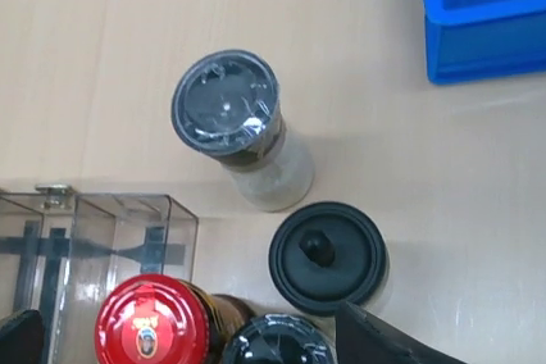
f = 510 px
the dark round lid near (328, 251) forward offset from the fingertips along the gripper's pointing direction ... 8 cm
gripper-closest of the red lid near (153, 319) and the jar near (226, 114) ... the red lid
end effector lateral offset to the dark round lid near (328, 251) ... right by 7 cm
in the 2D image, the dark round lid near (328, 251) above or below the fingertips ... above
